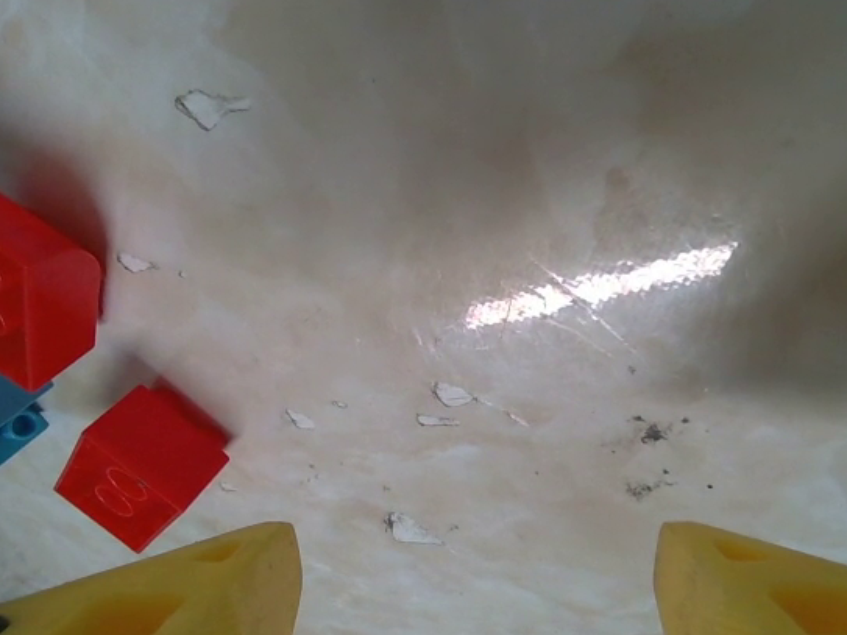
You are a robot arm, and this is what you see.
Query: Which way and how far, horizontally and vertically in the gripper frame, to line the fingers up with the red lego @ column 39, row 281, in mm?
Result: 89 mm left and 26 mm up
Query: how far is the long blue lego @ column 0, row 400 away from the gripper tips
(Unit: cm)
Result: 15.1 cm
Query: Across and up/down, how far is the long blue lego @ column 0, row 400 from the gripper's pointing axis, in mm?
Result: 131 mm left and 20 mm down
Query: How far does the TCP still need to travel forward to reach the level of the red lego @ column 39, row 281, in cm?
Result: 4.7 cm
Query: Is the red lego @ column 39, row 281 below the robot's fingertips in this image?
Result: no
